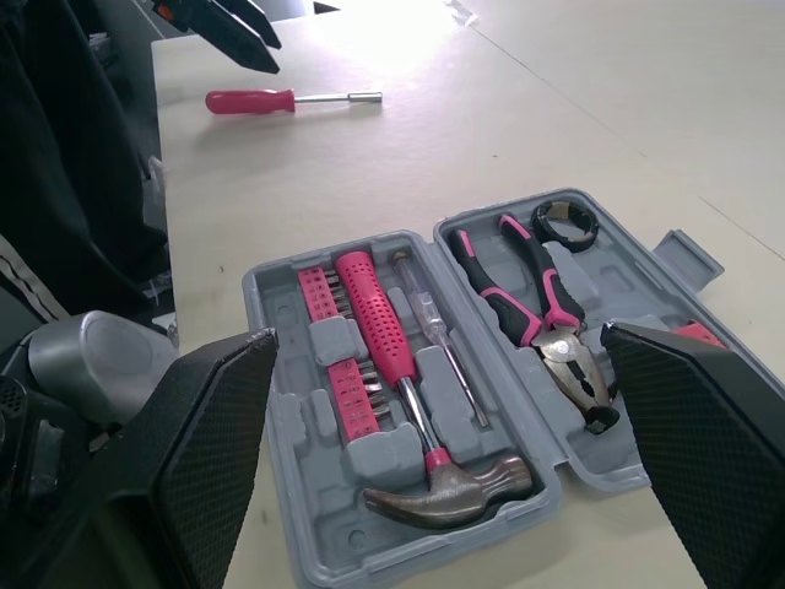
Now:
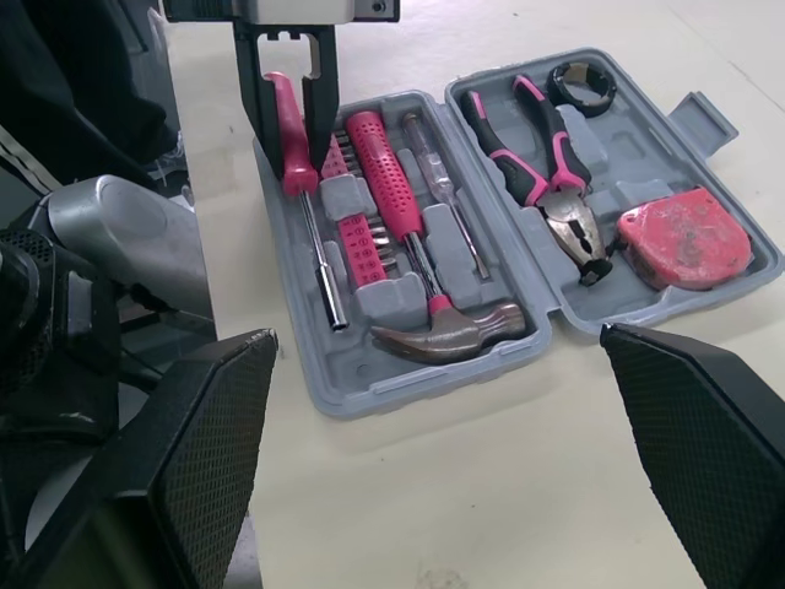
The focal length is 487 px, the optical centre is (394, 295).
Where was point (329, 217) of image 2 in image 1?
[319, 363]
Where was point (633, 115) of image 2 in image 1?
[618, 250]
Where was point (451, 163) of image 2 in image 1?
[443, 303]
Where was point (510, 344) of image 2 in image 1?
[517, 505]
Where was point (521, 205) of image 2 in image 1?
[517, 345]
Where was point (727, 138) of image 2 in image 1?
[714, 274]
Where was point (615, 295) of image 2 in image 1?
[623, 440]
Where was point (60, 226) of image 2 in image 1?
[39, 366]
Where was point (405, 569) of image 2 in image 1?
out of view
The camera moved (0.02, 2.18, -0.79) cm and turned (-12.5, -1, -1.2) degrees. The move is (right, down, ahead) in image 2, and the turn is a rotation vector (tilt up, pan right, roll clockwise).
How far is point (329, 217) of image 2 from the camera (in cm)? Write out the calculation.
Same point in image 1: (319, 363)
Lens distortion: small
Without the rotation = (319, 363) rotated by (12.5, 1, 1.2) degrees = (328, 255)
Disparity in y = 255 − 217 = 38 px
Pixels from centre = 255 − 295 = -40 px
Depth = (focal length × move down − pixels from centre × move ahead) / disparity = (487 × 2.18 − (-40) × (-0.79)) / 38 = (1061.66 − 31.6) / 38 = 1030.06 / 38 = 27.1 cm
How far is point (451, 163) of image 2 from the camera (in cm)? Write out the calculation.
Same point in image 1: (443, 303)
Lens distortion: small
Without the rotation = (443, 303) rotated by (12.5, 1, 1.2) degrees = (454, 196)
Disparity in y = 196 − 163 = 33 px
Pixels from centre = 196 − 295 = -99 px
Depth = (focal length × move down − pixels from centre × move ahead) / disparity = (487 × 2.18 − (-99) × (-0.79)) / 33 = (1061.66 − 78.21) / 33 = 983.45 / 33 = 29.8 cm
